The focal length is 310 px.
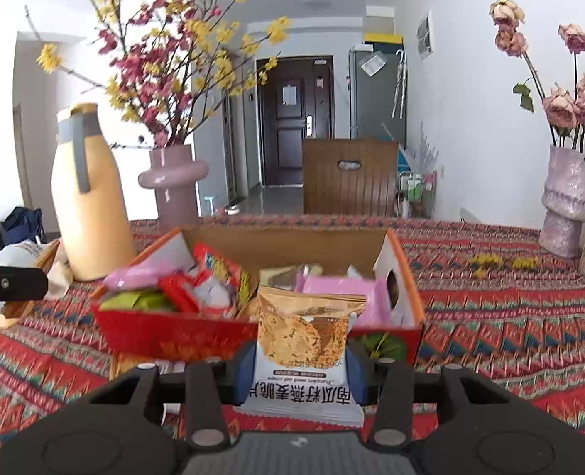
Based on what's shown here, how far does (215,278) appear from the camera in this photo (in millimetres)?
334

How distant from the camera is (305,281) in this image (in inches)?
11.17

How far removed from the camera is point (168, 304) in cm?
29.0

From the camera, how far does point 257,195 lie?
14.286ft

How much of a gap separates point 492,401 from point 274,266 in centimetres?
41.7

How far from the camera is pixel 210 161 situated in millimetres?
3130

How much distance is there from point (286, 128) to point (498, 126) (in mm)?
3967

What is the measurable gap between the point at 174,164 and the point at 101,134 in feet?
0.528

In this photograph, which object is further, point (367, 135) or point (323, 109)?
point (323, 109)

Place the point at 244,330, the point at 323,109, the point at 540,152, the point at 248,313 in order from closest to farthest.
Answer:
1. the point at 244,330
2. the point at 248,313
3. the point at 540,152
4. the point at 323,109

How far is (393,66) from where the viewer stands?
261.8 centimetres

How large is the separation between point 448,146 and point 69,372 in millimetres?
1982

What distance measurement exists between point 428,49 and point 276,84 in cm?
305.9

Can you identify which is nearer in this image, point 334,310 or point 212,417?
point 212,417

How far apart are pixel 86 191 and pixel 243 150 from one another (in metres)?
3.674

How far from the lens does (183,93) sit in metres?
0.517

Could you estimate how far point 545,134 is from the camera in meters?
0.696

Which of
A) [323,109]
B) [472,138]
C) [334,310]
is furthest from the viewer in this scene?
[323,109]

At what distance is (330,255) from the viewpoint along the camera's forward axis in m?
0.448

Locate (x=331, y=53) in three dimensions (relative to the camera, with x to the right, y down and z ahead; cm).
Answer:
(54.8, -275.2, 397.8)

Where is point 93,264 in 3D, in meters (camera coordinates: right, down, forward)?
(-0.349, 0.038, 0.458)

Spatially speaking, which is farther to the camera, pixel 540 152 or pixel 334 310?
pixel 540 152

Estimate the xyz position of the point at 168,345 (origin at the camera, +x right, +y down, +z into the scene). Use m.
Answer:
(-0.119, 0.100, 0.264)
